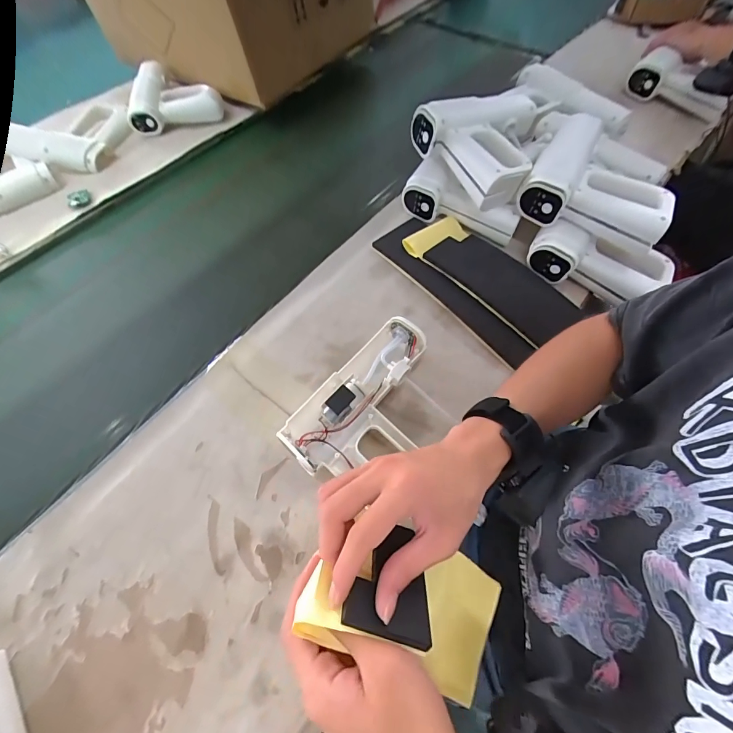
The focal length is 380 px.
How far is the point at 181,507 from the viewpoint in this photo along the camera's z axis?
412 millimetres

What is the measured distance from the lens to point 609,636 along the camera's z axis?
0.281 m

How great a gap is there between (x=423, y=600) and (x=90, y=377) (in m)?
0.602

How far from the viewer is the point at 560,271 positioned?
0.530 meters

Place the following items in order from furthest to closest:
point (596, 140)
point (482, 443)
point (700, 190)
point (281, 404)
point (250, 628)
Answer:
point (700, 190) > point (596, 140) > point (281, 404) > point (250, 628) > point (482, 443)

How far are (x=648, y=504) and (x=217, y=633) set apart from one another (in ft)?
1.293

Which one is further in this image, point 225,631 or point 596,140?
point 596,140

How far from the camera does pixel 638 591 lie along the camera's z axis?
10.40 inches

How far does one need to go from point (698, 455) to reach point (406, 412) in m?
0.274

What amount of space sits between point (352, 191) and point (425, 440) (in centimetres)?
71.5

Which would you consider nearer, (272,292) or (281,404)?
(281,404)

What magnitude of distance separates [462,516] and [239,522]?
0.257 meters

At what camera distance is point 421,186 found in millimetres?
560

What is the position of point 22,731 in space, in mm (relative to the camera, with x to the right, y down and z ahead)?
(-296, 314, 325)

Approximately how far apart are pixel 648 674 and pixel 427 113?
62.7 centimetres

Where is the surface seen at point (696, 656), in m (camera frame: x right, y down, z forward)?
(0.183, 0.161, 0.209)

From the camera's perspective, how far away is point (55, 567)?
0.385 meters

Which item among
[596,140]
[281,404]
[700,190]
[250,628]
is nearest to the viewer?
[250,628]

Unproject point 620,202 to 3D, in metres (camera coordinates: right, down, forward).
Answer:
(0.332, -0.214, 0.493)

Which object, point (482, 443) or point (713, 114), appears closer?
point (482, 443)

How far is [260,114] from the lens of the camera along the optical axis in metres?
0.764

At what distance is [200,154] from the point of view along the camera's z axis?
2.442 feet

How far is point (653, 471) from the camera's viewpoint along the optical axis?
0.943 ft
